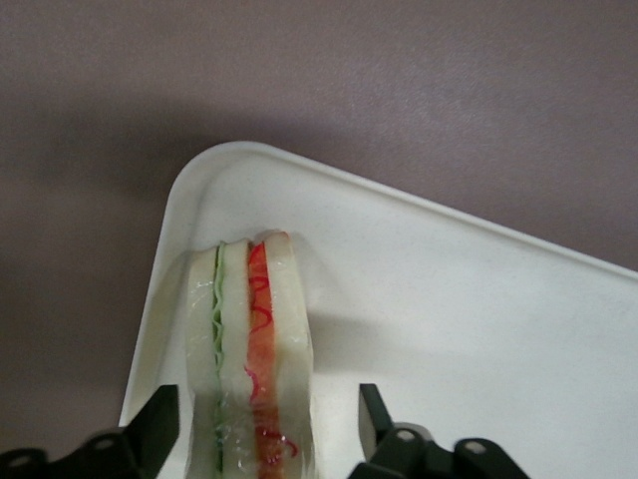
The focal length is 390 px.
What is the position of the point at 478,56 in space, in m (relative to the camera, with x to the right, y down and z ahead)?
(0.067, -0.080, 0.164)

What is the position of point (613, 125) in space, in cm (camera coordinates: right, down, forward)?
(13.3, -5.4, 17.5)

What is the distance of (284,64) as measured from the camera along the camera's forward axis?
162 mm

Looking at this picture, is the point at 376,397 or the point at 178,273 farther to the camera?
the point at 178,273

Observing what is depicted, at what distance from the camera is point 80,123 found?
0.541ft

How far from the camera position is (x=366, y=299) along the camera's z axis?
19.1 cm

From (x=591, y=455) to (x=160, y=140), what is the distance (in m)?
0.288

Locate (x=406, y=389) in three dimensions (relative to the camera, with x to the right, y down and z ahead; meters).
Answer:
(0.045, 0.077, 0.205)

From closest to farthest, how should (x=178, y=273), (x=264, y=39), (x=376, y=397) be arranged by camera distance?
(x=376, y=397) → (x=264, y=39) → (x=178, y=273)

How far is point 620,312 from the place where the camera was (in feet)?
0.655

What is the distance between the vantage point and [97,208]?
6.87 inches

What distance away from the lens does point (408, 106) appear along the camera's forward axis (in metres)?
0.168

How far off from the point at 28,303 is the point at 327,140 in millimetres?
163

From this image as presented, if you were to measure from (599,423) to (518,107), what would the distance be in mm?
183

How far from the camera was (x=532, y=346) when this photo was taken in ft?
0.664

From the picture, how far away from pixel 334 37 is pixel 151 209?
4.32 inches

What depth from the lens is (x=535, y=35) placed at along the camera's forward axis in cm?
16.3

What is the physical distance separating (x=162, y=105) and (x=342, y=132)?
3.06 inches

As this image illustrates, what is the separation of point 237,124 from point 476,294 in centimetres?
14.0

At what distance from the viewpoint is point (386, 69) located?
164mm

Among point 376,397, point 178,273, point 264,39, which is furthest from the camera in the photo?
point 178,273

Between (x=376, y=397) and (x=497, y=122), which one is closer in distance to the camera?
(x=376, y=397)

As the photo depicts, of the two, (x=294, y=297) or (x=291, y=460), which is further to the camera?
(x=294, y=297)
